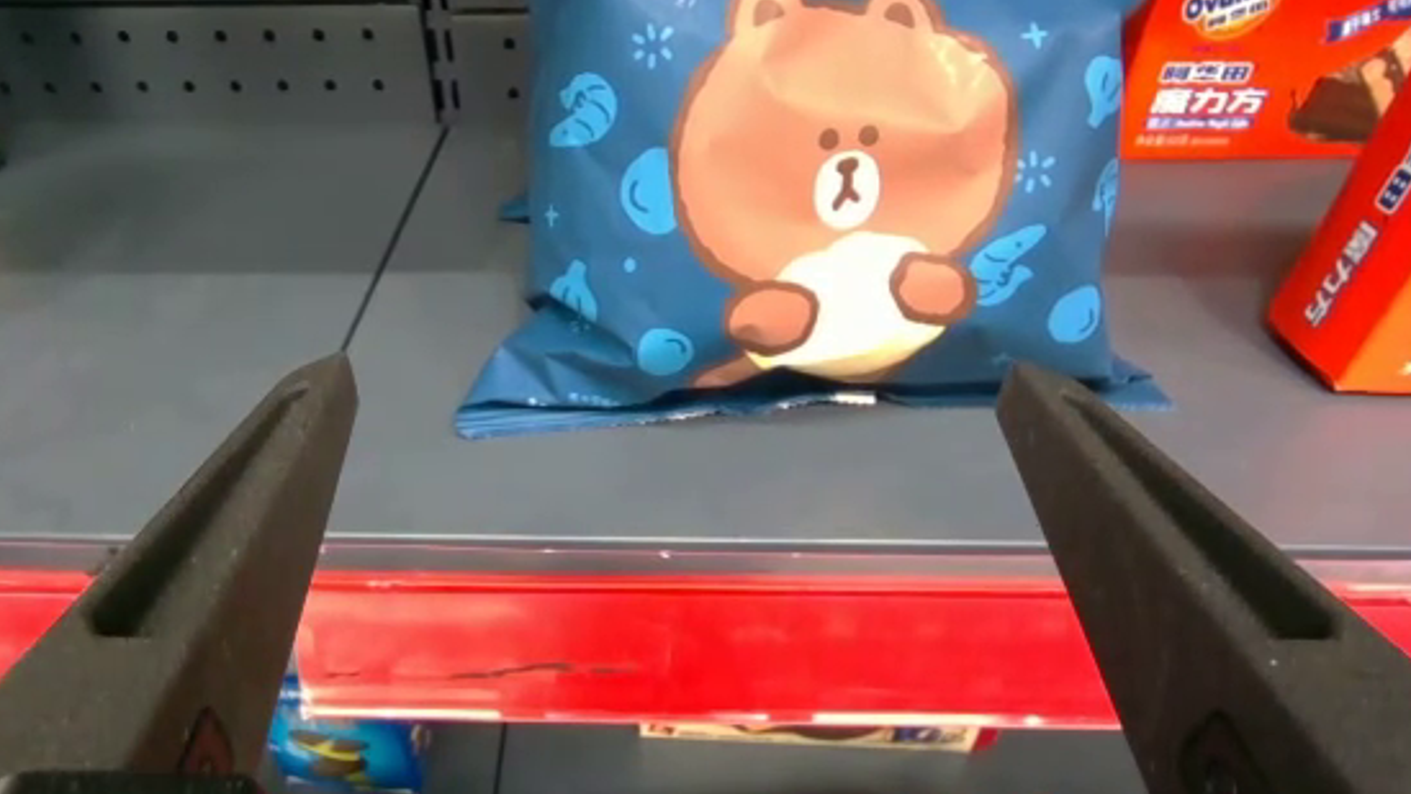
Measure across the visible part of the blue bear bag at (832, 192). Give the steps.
Actual size ≈ 16.0 cm
Endpoints: (530, 192), (1116, 192)
Size in the image = 1116 − 530 = 586 px
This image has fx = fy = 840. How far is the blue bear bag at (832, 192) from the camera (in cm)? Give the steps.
Depth = focal length × actual size / size in the image = 840 × 16.0 / 586 = 22.9 cm
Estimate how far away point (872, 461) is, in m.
0.242
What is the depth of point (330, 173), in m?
0.403
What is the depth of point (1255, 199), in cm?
36.6
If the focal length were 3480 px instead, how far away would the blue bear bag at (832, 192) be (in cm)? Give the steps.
Depth = focal length × actual size / size in the image = 3480 × 16.0 / 586 = 95.0 cm
